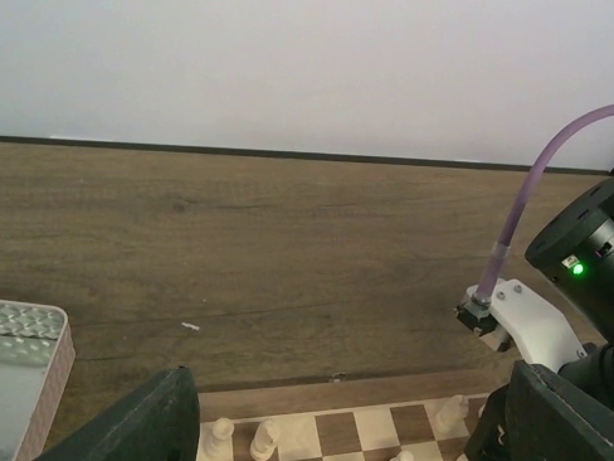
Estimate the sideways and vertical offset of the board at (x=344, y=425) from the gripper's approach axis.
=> 0.6 cm to the left / 22.5 cm down
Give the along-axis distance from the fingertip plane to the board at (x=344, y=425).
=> 19.6 cm
